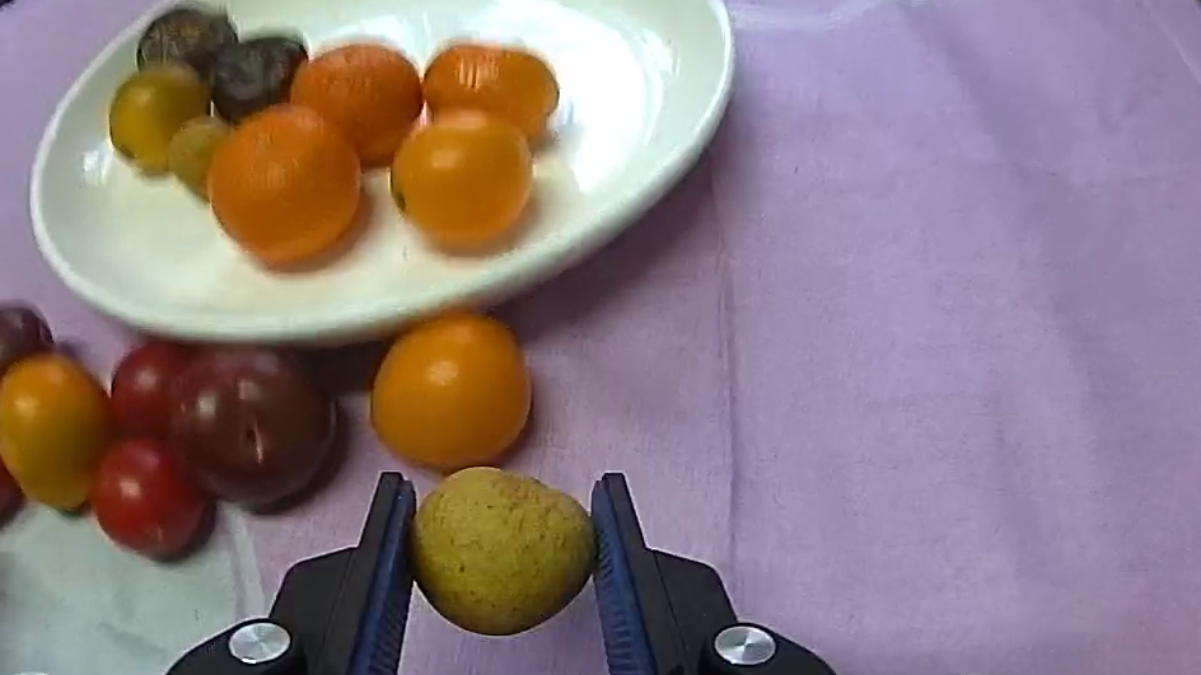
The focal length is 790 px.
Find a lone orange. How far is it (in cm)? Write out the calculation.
Location: (453, 390)
Edges: (369, 408), (530, 377)
Size in the image = sqrt((530 - 369)^2 + (408 - 377)^2) = 164 px
True size: about 3.8 cm
Depth = focal length * true size / size in the image = 790 * 3.8 / 164 = 18.3 cm
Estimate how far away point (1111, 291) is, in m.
0.181
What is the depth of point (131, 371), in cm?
19.5
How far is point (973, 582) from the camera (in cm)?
14.3
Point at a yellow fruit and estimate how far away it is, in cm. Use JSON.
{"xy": [498, 549], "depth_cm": 10.7}
